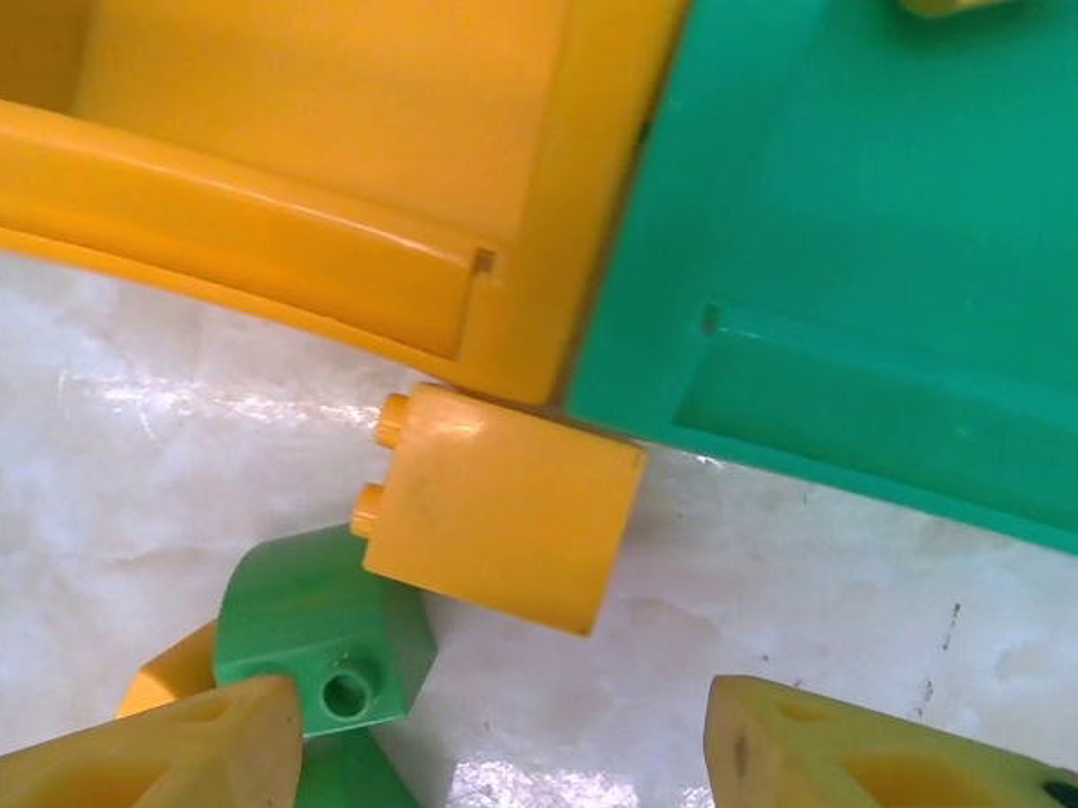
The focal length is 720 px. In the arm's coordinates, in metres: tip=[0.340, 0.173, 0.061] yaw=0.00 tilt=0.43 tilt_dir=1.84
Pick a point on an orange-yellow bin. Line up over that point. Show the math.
Orange-yellow bin: at (281, 145)
Where the gripper would land: (531, 605)
Error right in the picture ≈ -0.049 m
Error up in the picture ≈ 0.092 m
Picture right, in the arm's axes = (cos(yaw), sin(yaw)) = (cos(0.00), sin(0.00)) = (1.000, 0.000)
Picture up, in the arm's axes = (-sin(yaw), cos(yaw)) = (0.000, 1.000)
Move = error right × picture right + error up × picture up = -0.049 × (1.000, 0.000) + 0.092 × (0.000, 1.000) = (-0.049, 0.092) m
New position = tip + move = (0.340, 0.173) + (-0.049, 0.092) = (0.291, 0.265) m
Distance to move = √((-0.049)² + 0.092²) = 0.104 m
Lined up before the move (within 0.02 m)? 0.104 ≥ 0.02, so no
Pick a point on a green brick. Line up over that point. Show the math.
Green brick: at (321, 634)
Where the gripper would land: (531, 605)
Error right in the picture ≈ -0.034 m
Error up in the picture ≈ 0.003 m
Picture right, in the arm's axes = (cos(yaw), sin(yaw)) = (cos(0.00), sin(0.00)) = (1.000, 0.000)
Picture up, in the arm's axes = (-sin(yaw), cos(yaw)) = (0.000, 1.000)
Move = error right × picture right + error up × picture up = -0.034 × (1.000, 0.000) + 0.003 × (0.000, 1.000) = (-0.034, 0.003) m
New position = tip + move = (0.340, 0.173) + (-0.034, 0.003) = (0.306, 0.176) m
Distance to move = √((-0.034)² + 0.003²) = 0.034 m
Lined up before the move (within 0.02 m)? 0.034 ≥ 0.02, so no
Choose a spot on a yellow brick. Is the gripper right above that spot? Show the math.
Yellow brick: at (499, 508)
Where the gripper would land: (531, 605)
Error right in the picture ≈ -0.003 m
Error up in the picture ≈ 0.025 m
Picture right, in the arm's axes = (cos(yaw), sin(yaw)) = (cos(0.00), sin(0.00)) = (1.000, 0.000)
Picture up, in the arm's axes = (-sin(yaw), cos(yaw)) = (0.000, 1.000)
Move = error right × picture right + error up × picture up = -0.003 × (1.000, 0.000) + 0.025 × (0.000, 1.000) = (-0.003, 0.025) m
New position = tip + move = (0.340, 0.173) + (-0.003, 0.025) = (0.337, 0.198) m
Distance to move = √((-0.003)² + 0.025²) = 0.025 m
Lined up (within 0.02 m)? 0.025 ≥ 0.02, so no
